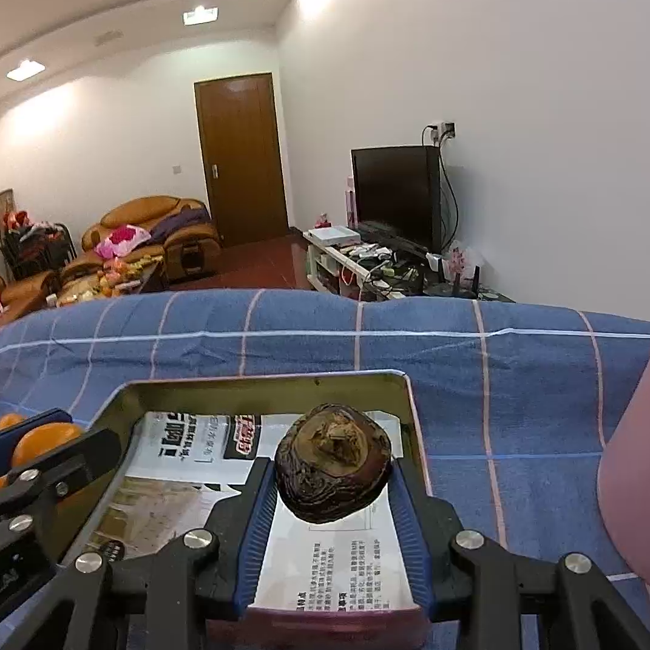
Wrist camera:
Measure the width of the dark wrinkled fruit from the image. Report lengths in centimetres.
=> about 3.9 cm
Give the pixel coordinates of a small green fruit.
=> not in frame
